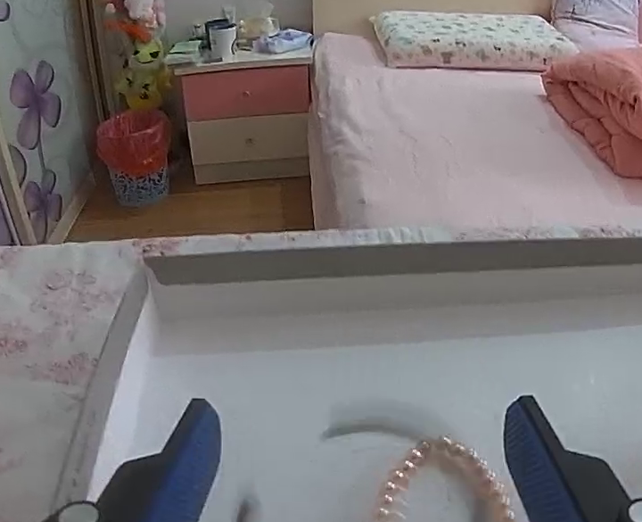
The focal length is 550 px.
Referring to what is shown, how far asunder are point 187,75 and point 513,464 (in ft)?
5.92

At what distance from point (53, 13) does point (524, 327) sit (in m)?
1.88

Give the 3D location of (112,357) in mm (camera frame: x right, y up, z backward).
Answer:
(-75, -34, -185)

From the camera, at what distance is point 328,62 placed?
5.420ft

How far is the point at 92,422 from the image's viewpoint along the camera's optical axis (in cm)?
16.2

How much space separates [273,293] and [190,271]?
0.120 feet

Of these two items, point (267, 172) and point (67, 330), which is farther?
point (267, 172)

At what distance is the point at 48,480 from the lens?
0.565 feet

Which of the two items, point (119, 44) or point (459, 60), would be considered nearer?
point (459, 60)

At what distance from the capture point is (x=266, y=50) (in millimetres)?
1764

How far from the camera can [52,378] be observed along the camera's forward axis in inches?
8.46

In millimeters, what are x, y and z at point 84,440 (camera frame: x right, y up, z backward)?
(-76, -56, -156)

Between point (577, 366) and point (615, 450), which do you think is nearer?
point (615, 450)

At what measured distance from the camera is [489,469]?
170 millimetres

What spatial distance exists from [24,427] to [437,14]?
1.90m

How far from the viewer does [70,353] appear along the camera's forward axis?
22.8 cm

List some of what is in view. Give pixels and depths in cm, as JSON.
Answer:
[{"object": "white tray", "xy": [456, 272], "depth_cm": 23.3}]

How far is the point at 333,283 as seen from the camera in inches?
9.15
